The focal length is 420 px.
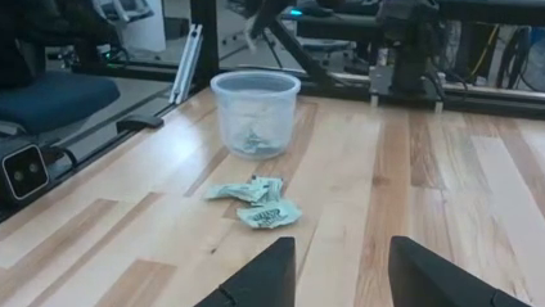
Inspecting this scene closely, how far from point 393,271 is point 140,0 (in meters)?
3.969

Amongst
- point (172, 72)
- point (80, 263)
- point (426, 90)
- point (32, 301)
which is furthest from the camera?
point (172, 72)

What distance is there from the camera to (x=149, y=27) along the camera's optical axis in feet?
12.427

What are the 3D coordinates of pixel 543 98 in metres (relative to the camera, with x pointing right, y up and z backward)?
(0.470, 0.097, -0.694)

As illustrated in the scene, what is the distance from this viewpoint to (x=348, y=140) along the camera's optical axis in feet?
1.829

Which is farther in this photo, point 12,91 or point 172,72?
point 12,91

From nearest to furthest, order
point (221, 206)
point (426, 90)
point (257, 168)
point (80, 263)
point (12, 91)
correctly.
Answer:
point (80, 263) → point (221, 206) → point (257, 168) → point (426, 90) → point (12, 91)

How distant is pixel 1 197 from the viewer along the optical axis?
391 millimetres

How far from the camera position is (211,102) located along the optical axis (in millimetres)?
698

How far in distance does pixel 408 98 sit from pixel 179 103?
0.375 m

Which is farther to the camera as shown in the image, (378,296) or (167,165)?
(167,165)

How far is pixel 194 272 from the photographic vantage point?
31.9cm

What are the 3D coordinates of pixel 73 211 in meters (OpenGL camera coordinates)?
(-0.184, -0.054, -0.398)

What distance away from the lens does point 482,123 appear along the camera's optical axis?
2.058 ft

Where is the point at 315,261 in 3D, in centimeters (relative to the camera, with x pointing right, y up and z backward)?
(3.5, -8.7, -33.0)

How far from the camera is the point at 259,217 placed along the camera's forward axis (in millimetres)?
377

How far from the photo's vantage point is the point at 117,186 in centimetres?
44.2

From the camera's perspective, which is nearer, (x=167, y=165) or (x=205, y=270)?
(x=205, y=270)

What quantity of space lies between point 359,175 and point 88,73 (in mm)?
652

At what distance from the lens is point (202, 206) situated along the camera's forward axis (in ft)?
1.336

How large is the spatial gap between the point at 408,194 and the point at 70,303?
32.1cm

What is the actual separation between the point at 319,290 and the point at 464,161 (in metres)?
0.303

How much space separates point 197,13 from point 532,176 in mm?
584
